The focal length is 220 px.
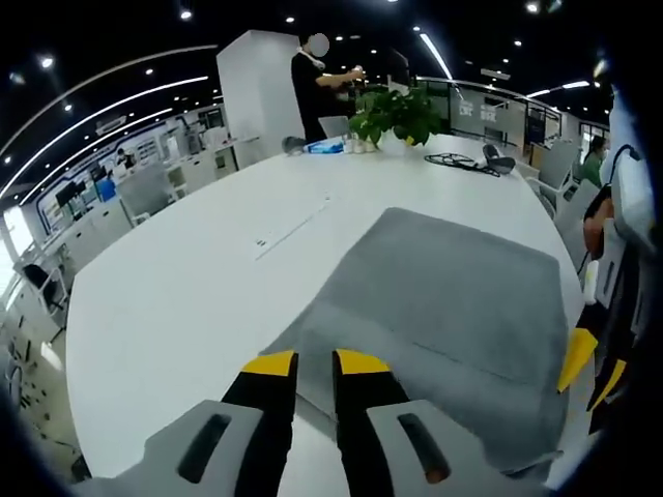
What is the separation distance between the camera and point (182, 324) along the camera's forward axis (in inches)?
9.47

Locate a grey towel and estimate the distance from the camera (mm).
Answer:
(445, 311), 211 mm

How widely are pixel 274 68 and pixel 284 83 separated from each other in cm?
31.3

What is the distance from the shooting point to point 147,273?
34.4 cm

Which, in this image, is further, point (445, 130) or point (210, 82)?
point (445, 130)

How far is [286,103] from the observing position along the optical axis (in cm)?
278.0

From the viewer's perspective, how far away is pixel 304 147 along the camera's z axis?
1010 mm

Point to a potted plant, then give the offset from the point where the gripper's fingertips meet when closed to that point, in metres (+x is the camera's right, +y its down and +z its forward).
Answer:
(397,114), offset (0.278, -0.566, 0.550)

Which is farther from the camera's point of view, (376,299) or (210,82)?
(210,82)

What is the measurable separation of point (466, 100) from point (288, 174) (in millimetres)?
6969

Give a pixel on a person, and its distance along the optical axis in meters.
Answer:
(310, 88), 1.330 meters

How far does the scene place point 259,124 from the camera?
2790 mm

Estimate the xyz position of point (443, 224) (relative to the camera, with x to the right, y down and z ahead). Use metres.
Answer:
(0.219, -0.050, 0.357)

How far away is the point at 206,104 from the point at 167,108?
1228 mm

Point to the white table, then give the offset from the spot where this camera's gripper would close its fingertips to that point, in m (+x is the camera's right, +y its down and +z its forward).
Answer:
(185,300), offset (-0.205, 0.023, 0.153)

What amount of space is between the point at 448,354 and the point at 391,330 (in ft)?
0.21

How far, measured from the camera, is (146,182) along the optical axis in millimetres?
1565

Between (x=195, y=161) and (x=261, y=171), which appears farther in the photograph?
(x=195, y=161)

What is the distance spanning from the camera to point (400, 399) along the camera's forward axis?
2.49 inches

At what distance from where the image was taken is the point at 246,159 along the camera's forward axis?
336.3cm

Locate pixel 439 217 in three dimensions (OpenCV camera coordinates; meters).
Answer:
(0.225, -0.066, 0.382)
